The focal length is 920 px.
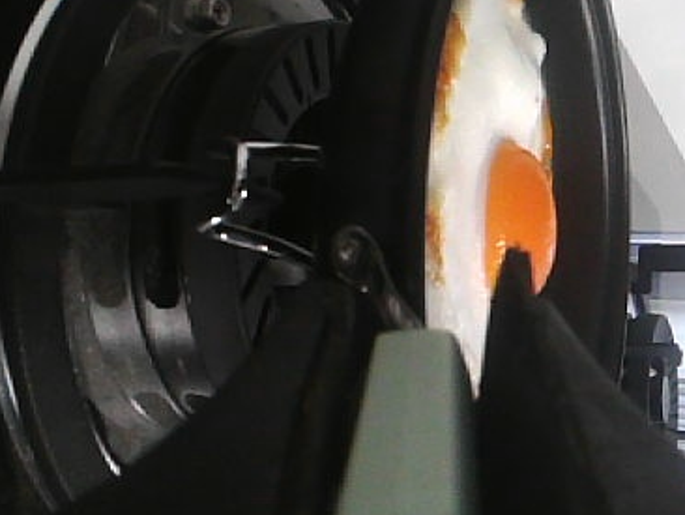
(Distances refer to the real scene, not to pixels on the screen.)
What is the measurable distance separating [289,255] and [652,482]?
0.478 feet

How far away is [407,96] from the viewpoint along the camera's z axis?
15.9 centimetres

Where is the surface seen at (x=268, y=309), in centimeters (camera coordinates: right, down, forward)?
(-1.7, 1.2, 21.6)

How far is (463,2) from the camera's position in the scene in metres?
0.211

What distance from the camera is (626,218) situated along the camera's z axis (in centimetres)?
30.0

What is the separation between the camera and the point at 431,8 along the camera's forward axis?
0.547 ft

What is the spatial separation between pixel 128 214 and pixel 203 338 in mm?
32

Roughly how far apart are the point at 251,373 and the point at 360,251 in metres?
0.055

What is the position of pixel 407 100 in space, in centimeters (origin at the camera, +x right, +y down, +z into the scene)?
(1.1, -2.8, 15.9)

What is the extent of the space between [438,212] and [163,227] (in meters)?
0.061

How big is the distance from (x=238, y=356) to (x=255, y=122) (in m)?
0.052

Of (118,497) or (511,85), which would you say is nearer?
(118,497)

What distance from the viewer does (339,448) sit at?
9.5cm

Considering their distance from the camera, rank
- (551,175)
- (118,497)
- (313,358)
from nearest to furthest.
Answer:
(118,497) < (313,358) < (551,175)

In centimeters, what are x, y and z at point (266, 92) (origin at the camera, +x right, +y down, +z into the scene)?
(-1.8, -3.9, 21.6)

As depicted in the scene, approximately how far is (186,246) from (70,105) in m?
0.038

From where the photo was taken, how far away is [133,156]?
21.2cm

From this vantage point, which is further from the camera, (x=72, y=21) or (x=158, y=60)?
(x=158, y=60)

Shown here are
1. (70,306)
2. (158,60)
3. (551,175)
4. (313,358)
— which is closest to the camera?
(313,358)

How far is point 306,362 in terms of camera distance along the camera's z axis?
3.87 inches

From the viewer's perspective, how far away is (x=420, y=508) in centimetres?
8.8

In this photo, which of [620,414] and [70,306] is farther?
[70,306]

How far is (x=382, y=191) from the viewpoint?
15.5 cm
